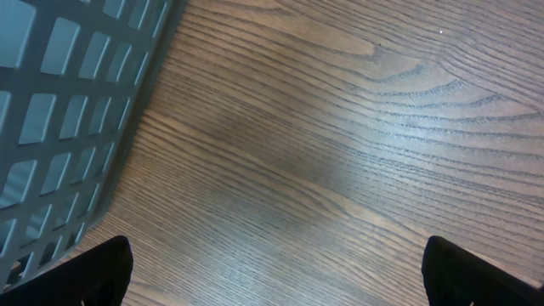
how far away is point (417, 203) from point (464, 88)
Use m. No need to be exact. 0.10
how much behind point (115, 76) is point (504, 180)
Use m. No need to be exact. 0.04
Point (185, 292) is how far from the camera (m)? No need to be exact. 0.27
Please report the distance between the lens and point (417, 203). Use m. No need to be exact. 0.23
Tell me how far into the scene point (464, 88) sits, measured from the camera. Use m. No need to be exact. 0.22
How far apart, point to point, are point (277, 178) and point (185, 292) (m)? No need to be exact. 0.15
